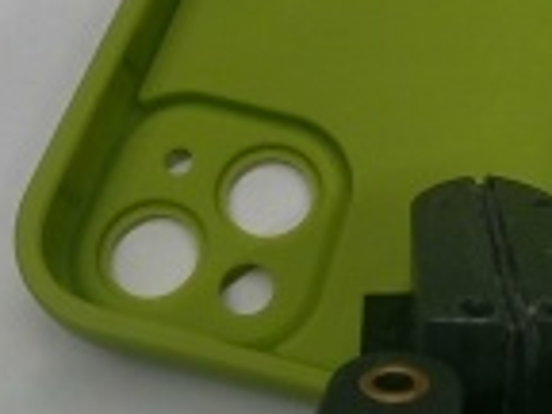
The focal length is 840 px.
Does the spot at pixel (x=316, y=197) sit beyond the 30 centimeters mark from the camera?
nope
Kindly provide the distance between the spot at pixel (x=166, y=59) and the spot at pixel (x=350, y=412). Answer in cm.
8.5 centimeters
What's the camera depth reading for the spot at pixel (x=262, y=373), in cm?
11.1 centimeters
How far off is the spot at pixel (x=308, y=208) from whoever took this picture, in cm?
12.4 centimeters
